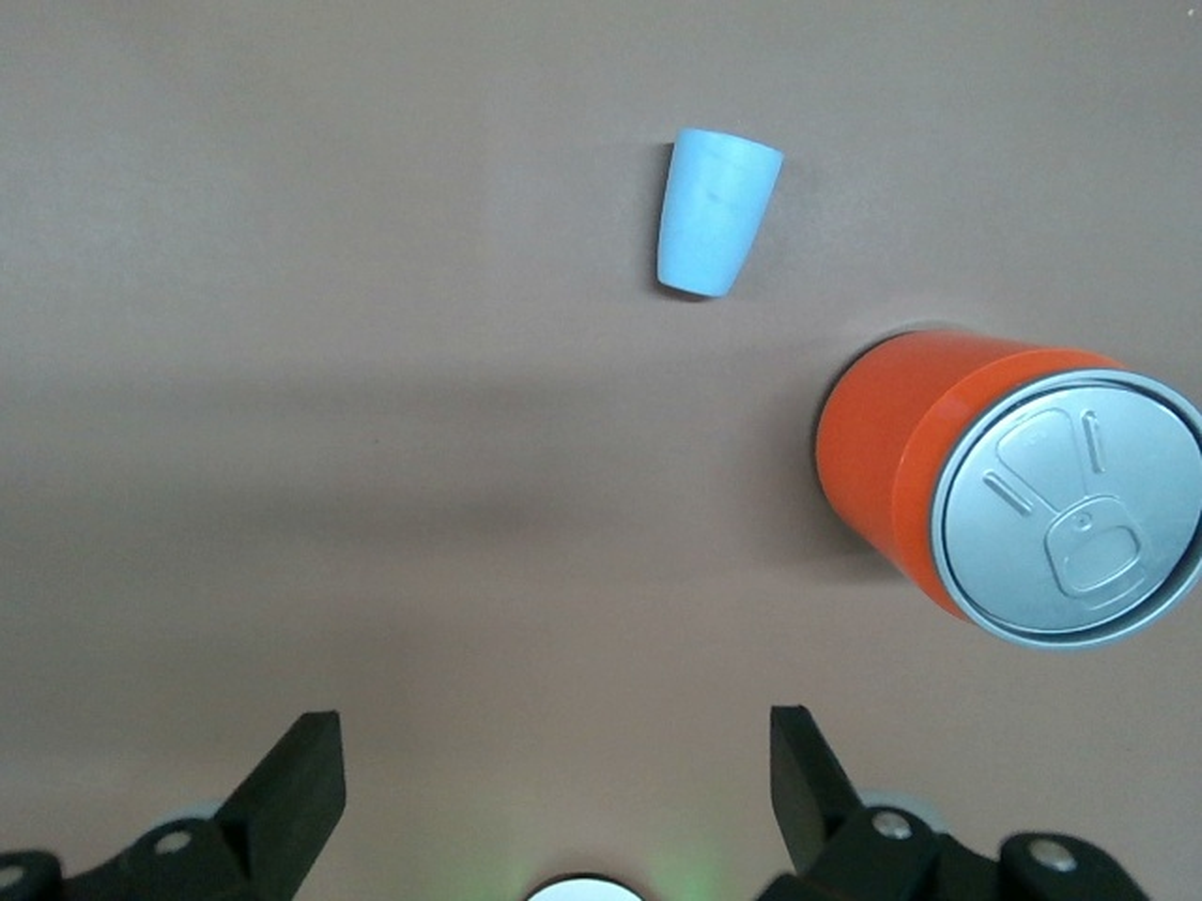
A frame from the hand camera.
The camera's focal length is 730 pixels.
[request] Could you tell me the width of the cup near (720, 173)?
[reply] I'd say 7.0 centimeters.
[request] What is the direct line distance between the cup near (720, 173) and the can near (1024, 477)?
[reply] My estimate is 27.3 centimeters.
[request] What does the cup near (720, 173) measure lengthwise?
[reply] It comes to about 11.1 centimeters.
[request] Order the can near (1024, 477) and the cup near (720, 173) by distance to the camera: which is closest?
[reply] The nearer one is the can.
